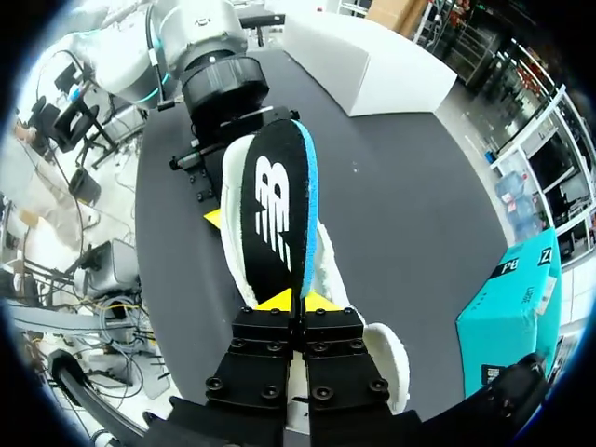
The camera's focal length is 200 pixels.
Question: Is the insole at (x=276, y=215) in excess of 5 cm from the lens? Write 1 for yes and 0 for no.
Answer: 1

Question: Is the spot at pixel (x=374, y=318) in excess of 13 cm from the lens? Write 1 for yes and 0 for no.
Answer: 1

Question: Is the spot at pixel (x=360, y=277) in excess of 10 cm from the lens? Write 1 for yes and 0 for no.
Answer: 1

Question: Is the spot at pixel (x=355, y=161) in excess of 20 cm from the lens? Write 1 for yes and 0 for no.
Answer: 1

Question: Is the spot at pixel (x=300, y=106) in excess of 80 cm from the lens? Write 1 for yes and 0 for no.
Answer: 0

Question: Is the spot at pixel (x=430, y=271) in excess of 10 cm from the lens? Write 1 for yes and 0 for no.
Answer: 1

